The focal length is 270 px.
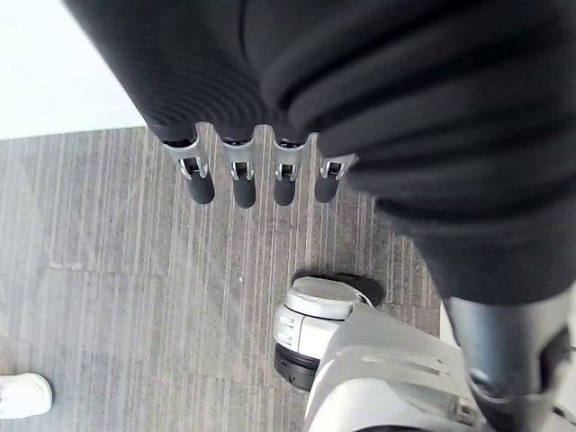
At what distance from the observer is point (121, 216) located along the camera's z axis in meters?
0.732

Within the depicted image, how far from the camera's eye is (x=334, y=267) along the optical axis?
61.3 cm

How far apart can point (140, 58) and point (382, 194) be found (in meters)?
0.068

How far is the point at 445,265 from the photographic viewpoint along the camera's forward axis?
7.2 cm

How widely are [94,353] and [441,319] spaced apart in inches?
33.95

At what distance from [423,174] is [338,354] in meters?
0.165

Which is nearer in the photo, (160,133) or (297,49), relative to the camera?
(297,49)

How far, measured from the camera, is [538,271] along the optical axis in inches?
2.53

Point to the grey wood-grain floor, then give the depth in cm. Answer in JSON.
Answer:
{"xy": [136, 298], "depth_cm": 70.6}

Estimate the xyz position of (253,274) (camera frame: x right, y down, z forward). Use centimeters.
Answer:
(-10.1, 11.7, 64.9)

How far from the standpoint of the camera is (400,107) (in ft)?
0.175

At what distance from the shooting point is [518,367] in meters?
0.079

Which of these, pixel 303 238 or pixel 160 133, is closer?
pixel 160 133

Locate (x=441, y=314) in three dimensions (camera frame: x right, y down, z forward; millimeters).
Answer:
(298, 183, 558)

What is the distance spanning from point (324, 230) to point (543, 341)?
55.6cm

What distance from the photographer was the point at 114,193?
74.1 centimetres

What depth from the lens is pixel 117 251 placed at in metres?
0.728

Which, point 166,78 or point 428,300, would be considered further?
point 428,300
